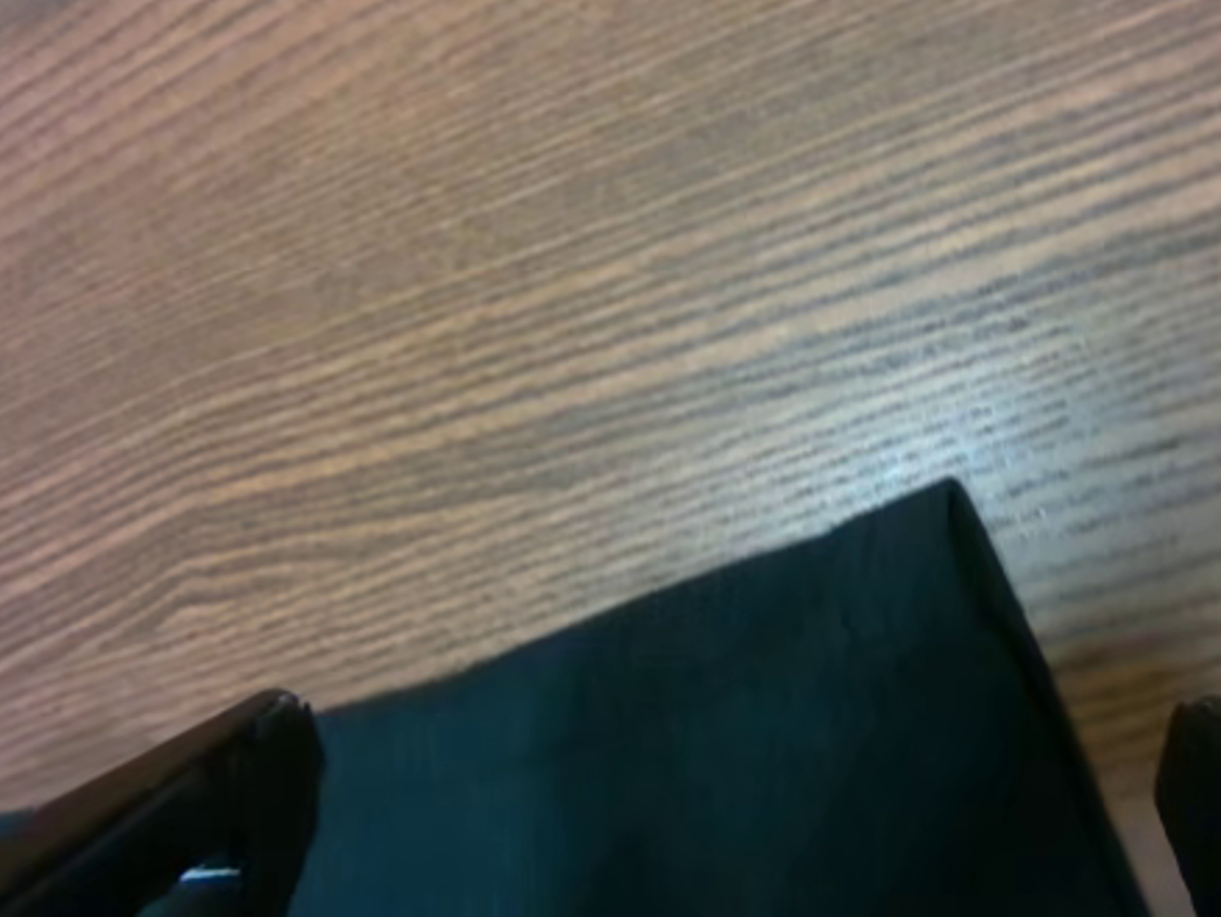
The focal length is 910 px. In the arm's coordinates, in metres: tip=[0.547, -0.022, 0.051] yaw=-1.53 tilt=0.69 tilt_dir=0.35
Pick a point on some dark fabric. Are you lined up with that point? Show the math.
Dark fabric: at (781, 745)
Going straight down, the gripper lands at: (825, 699)
Offset right in the picture ≈ -0.007 m
Offset up in the picture ≈ -0.008 m
Picture right, in the arm's axes = (cos(yaw), sin(yaw)) = (cos(-1.53), sin(-1.53)) = (0.041, -0.999)
Picture up, in the arm's axes = (-sin(yaw), cos(yaw)) = (0.999, 0.041)
Move = offset right · picture right + offset up · picture up = -0.007 · (0.041, -0.999) + (-0.008) · (0.999, 0.041) = (-0.008, 0.007) m
Goal = tip + move = (0.547, -0.022) + (-0.008, 0.007) = (0.539, -0.015) m
Distance to move = √((-0.008)² + 0.007²) = 0.011 m
Lined up (within 0.02 m)? 0.011 < 0.02, so yes
